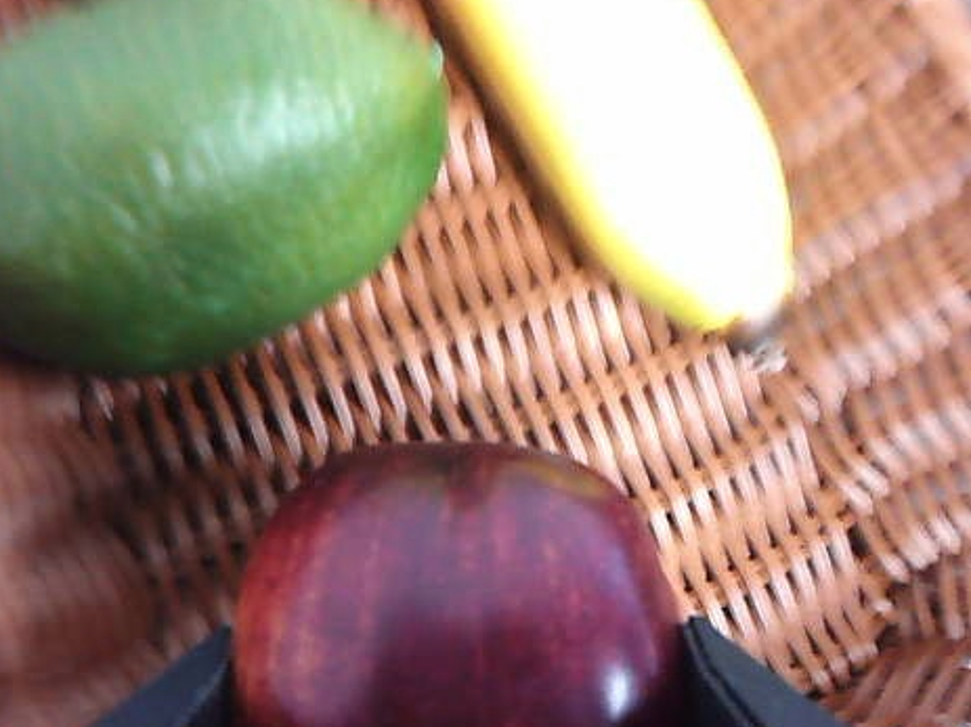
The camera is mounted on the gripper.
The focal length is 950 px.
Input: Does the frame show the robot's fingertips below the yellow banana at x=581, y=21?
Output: yes
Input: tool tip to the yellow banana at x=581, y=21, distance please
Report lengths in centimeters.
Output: 10.9 cm
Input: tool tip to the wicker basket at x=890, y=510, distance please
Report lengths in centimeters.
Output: 10.3 cm
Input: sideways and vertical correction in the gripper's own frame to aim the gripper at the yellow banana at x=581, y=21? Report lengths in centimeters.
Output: right: 1.9 cm, up: 7.8 cm
